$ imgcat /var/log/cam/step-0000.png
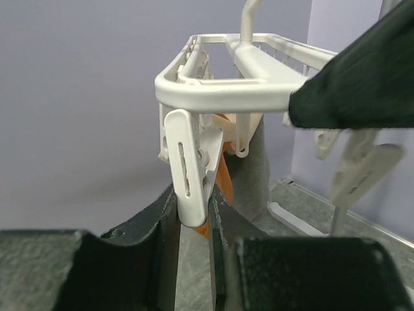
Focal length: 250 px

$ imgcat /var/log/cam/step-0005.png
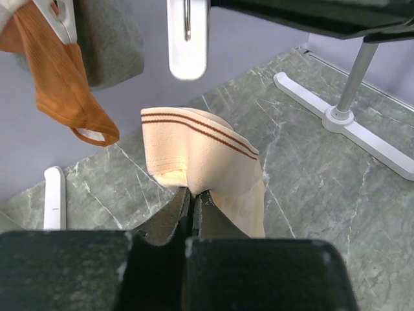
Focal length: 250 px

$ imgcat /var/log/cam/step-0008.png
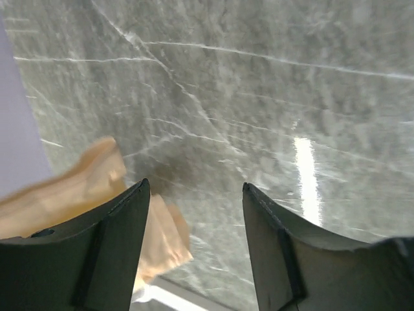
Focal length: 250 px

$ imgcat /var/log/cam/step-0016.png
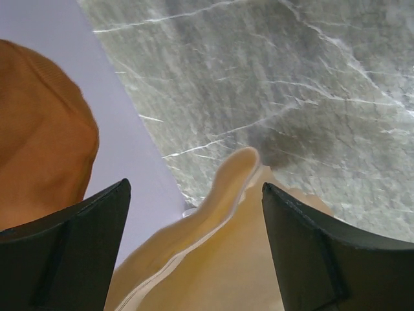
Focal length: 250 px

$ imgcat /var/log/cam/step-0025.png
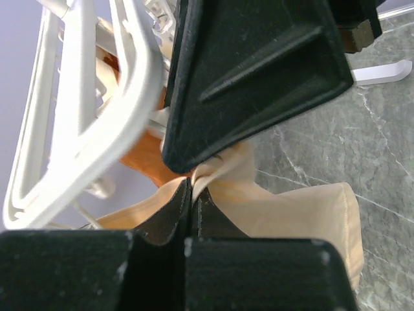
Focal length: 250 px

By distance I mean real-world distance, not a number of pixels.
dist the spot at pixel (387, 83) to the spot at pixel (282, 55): 53.8 cm
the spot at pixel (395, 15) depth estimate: 55.1 cm
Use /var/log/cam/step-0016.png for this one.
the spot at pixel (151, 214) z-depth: 48.1 cm
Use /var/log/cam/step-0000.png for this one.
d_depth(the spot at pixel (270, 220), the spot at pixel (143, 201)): 12.6 cm
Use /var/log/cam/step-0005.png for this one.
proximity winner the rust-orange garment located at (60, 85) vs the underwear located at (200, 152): the underwear
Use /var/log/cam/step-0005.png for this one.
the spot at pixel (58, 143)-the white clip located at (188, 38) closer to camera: the white clip located at (188, 38)
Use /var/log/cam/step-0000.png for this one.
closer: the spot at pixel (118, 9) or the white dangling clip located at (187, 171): the white dangling clip located at (187, 171)
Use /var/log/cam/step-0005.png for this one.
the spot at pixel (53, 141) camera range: 47.9 cm
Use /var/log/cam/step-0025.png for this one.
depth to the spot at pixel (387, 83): 49.4 cm
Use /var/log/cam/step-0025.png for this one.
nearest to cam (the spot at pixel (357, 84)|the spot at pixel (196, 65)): the spot at pixel (196, 65)
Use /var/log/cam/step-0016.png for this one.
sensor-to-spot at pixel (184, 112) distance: 37.5 cm
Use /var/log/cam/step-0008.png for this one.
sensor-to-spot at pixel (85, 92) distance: 39.4 cm
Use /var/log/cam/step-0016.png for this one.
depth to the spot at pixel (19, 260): 6.2 cm
